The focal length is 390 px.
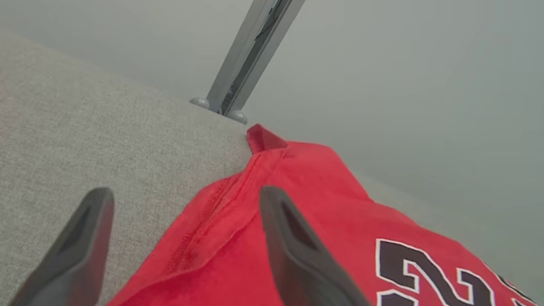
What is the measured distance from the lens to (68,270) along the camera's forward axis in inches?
2.84

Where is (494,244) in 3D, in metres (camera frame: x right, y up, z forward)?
(0.253, -0.106, 0.510)

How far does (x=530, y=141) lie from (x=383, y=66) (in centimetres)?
33.1

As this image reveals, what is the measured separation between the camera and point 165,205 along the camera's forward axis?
9.32 inches

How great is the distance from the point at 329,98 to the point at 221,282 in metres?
0.555

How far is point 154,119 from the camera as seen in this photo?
0.318 metres

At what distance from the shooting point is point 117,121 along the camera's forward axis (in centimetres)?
28.5

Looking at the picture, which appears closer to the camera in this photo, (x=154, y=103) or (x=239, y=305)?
(x=239, y=305)

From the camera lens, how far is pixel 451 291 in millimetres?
284

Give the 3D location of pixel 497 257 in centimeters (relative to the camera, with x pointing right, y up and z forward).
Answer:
(23.8, -11.3, 47.5)

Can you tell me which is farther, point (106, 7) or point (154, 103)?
point (106, 7)

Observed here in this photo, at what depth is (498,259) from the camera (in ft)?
1.553

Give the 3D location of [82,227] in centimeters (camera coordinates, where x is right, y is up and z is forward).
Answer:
(-4.3, -1.7, 8.4)

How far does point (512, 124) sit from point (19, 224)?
0.827 m

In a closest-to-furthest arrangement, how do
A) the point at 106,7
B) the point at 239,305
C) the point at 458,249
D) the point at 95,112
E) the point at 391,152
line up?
the point at 239,305
the point at 95,112
the point at 458,249
the point at 106,7
the point at 391,152

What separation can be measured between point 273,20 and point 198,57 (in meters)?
0.135

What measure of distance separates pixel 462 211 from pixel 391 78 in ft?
1.196

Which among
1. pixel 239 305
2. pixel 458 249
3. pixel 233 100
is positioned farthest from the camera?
pixel 233 100

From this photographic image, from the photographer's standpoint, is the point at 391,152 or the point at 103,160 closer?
the point at 103,160

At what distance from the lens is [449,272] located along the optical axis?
295 millimetres

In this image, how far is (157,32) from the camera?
609 millimetres

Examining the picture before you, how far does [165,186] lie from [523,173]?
0.815 m

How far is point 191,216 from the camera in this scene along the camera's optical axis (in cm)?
23.3
